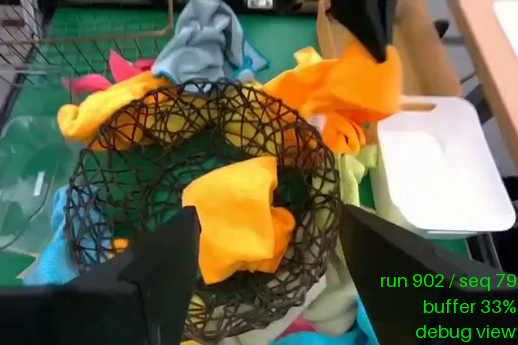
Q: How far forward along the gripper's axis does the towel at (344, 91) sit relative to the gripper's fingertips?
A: Roughly 25.7 cm.
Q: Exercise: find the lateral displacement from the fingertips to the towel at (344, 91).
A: Just about 10.7 cm right.
